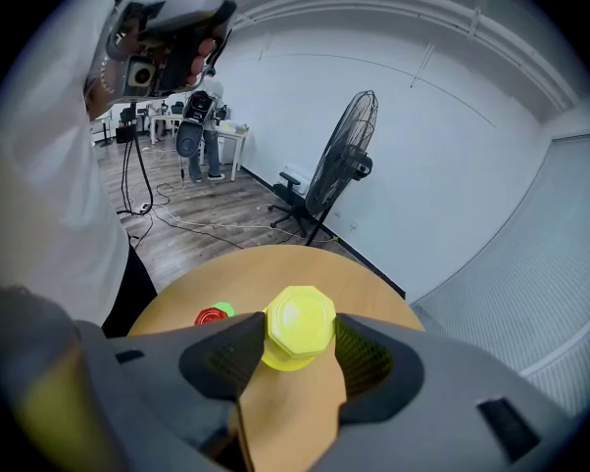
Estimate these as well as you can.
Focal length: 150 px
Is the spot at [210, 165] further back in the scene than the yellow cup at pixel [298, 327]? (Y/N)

Y.

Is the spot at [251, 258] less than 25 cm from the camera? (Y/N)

N.

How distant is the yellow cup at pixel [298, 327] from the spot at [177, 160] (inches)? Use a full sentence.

Measured in 3D, the distance from the spot at [177, 160] to the yellow cup at pixel [298, 327] is 144.8 in.

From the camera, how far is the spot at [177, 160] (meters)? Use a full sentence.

In this image, the depth of the spot at [177, 160] is roughly 2.381 m.

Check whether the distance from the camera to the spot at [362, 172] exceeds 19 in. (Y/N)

Y.

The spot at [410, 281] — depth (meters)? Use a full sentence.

The distance between the lens and the spot at [410, 281] is 1.475 m.

